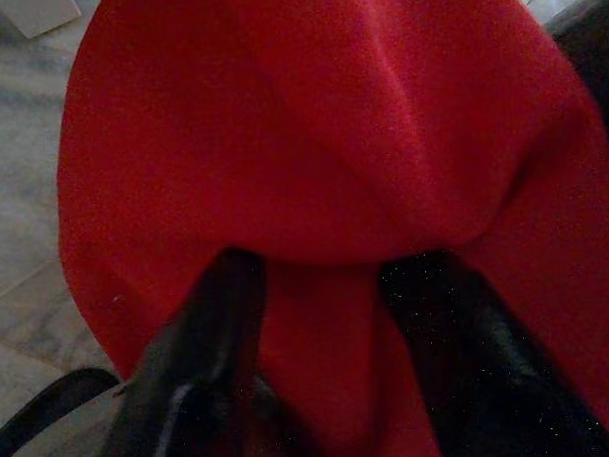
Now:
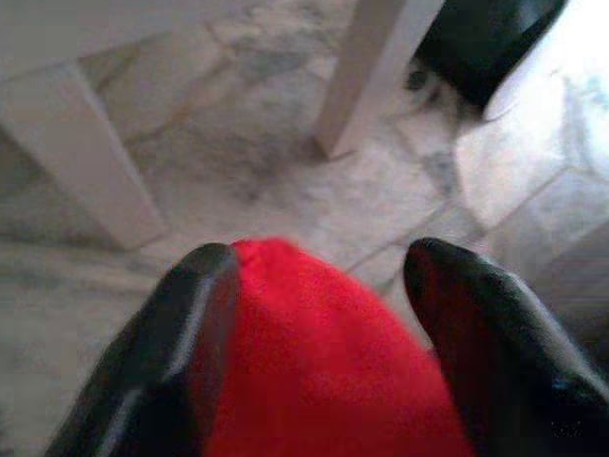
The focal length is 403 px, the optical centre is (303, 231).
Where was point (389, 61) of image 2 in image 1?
out of view
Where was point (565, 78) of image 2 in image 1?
out of view
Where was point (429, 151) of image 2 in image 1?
out of view
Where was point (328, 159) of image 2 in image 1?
out of view
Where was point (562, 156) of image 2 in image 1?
out of view
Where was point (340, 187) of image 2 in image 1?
out of view
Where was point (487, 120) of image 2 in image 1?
out of view
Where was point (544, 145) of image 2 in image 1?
out of view
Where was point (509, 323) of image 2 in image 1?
on the gripper
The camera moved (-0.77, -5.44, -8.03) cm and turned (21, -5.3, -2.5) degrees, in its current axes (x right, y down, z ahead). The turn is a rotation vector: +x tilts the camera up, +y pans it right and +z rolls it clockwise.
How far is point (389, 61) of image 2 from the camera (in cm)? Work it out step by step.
Match in image 1: out of view, so can't triangulate
Depth ≈ 38.5 cm
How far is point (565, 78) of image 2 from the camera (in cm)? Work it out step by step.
Match in image 1: out of view, so can't triangulate
Depth ≈ 80.7 cm
